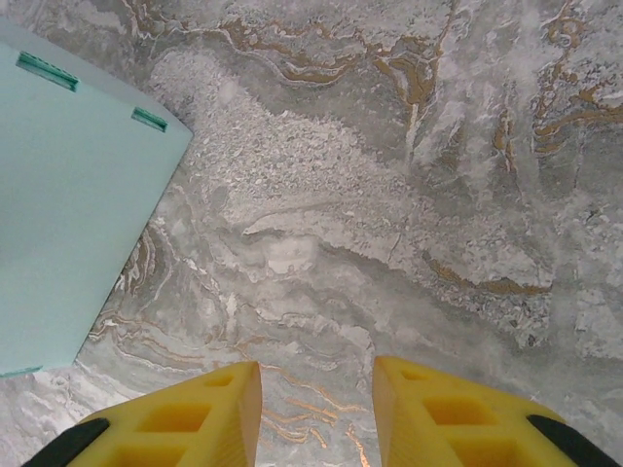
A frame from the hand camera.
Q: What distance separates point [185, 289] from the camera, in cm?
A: About 18.6 cm.
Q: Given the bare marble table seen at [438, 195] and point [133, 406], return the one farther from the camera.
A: The bare marble table seen at [438, 195] is more distant.
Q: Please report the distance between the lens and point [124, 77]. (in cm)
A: I'd say 23.5 cm.
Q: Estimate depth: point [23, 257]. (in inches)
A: Estimated at 6.2 in.
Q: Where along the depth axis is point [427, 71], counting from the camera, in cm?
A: Approximately 14.4 cm.
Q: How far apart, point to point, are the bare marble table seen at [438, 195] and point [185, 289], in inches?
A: My estimate is 4.9 in.
